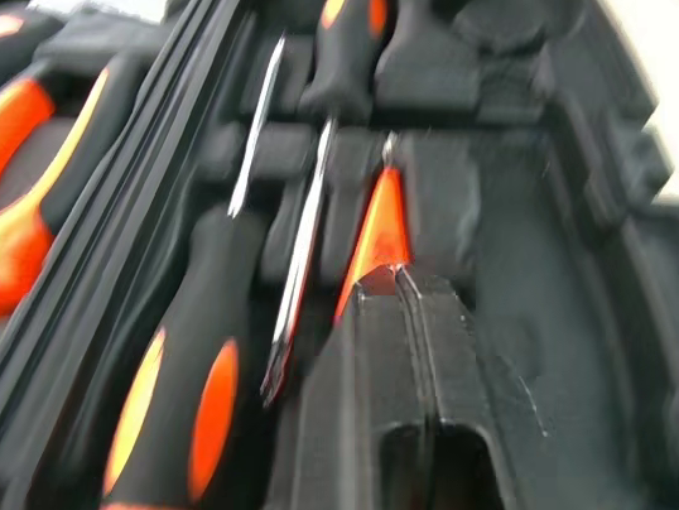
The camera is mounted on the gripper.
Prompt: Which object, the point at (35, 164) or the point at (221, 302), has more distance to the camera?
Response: It's the point at (35, 164).

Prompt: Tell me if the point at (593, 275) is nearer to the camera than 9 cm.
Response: nope

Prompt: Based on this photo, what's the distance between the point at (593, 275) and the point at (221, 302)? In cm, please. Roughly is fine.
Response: About 10 cm apart.

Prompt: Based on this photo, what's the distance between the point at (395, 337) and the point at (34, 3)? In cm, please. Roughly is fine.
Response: About 23 cm apart.

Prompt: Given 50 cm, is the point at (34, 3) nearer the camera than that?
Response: yep

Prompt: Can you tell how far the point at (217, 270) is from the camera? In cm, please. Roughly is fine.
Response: Close to 12 cm.

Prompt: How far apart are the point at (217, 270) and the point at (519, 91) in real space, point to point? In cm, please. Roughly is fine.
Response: 12 cm or so.

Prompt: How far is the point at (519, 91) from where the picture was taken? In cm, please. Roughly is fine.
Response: Its depth is about 17 cm.

